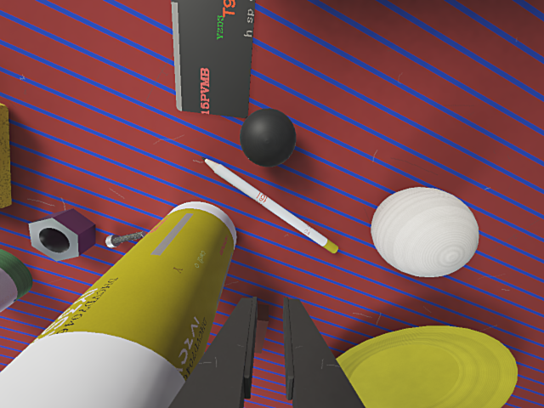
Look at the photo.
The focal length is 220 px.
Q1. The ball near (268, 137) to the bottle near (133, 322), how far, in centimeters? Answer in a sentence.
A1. The ball near (268, 137) and the bottle near (133, 322) are 11.4cm apart.

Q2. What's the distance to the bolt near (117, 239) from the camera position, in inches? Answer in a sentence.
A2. The range from the camera to the bolt near (117, 239) is 7.9in.

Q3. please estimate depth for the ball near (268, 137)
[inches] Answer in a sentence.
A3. Looking through the camera, the ball near (268, 137) is about 5.4in away.

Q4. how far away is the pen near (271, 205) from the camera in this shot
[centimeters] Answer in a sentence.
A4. The range from the camera to the pen near (271, 205) is 18.7cm.

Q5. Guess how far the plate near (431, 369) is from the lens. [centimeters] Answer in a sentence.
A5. The distance between the lens and the plate near (431, 369) is 27.4cm.

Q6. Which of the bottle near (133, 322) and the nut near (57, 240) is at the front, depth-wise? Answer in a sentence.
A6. Weighing the bottle near (133, 322) against the nut near (57, 240) for camera distance, the nearer is the bottle.

